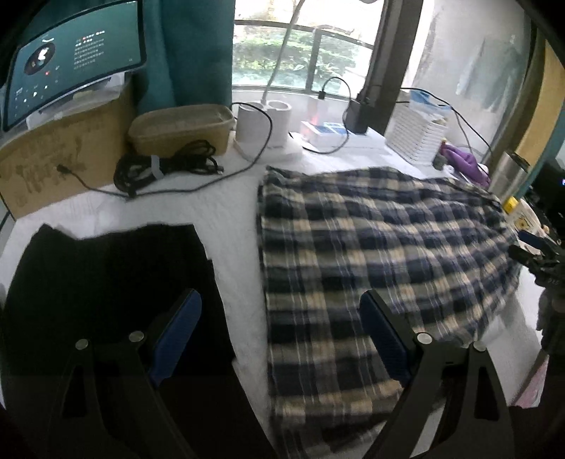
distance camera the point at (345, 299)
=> ~6.7 inches
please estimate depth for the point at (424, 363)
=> ~2.0 inches
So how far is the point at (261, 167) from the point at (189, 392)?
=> ~10.9 inches
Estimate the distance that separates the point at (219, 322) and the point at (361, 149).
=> ~15.5 inches
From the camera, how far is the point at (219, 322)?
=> ~5.8 inches
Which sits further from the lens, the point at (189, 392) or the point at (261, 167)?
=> the point at (261, 167)
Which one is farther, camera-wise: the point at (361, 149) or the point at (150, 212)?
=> the point at (361, 149)
